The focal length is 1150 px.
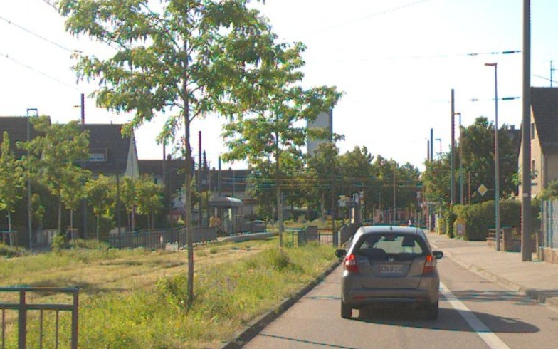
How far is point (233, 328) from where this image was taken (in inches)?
616

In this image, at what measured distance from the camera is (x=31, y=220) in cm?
7774

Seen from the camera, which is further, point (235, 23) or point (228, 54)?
point (228, 54)

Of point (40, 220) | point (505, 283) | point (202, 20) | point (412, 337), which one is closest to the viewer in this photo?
point (412, 337)

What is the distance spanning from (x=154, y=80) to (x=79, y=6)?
1.46 meters

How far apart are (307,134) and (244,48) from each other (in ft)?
50.0

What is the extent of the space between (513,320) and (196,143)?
5.92 m

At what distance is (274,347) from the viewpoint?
48.6ft

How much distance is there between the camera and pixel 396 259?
60.3 feet

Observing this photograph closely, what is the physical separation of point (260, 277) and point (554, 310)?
27.6ft

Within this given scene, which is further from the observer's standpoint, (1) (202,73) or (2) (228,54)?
(2) (228,54)

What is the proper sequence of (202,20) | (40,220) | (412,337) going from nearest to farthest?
(412,337) < (202,20) < (40,220)

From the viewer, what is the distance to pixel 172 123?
18.6 m

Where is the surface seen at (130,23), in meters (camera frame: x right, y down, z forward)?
(-2.12, -2.07, 17.19)

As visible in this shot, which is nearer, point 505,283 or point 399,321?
point 399,321

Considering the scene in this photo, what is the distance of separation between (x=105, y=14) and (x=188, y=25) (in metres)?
1.22

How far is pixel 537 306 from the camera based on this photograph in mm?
22324

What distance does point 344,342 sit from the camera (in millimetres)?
15494

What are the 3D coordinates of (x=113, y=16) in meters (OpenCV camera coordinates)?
(-2.40, -2.20, 17.49)

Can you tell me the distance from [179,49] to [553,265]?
20708 millimetres

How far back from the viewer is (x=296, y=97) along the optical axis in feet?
105

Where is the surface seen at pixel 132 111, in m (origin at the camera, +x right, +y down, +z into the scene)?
(-2.02, -0.83, 16.52)

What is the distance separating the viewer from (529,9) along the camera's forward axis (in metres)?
42.4
